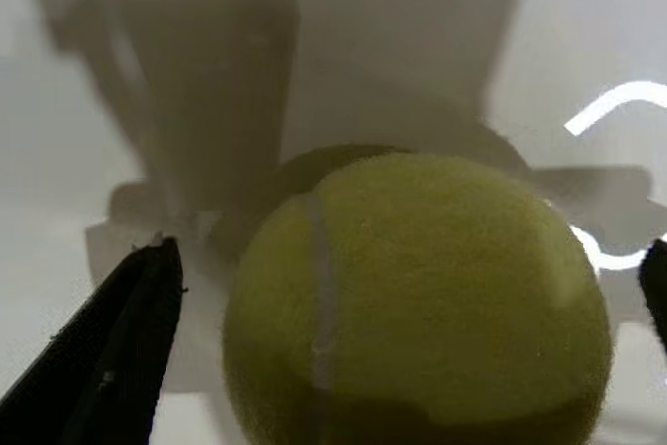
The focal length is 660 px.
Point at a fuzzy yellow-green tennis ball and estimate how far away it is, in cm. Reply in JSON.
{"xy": [419, 344], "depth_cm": 8.6}
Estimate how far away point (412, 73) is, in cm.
12.2
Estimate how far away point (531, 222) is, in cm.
9.2
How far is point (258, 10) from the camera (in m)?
0.11
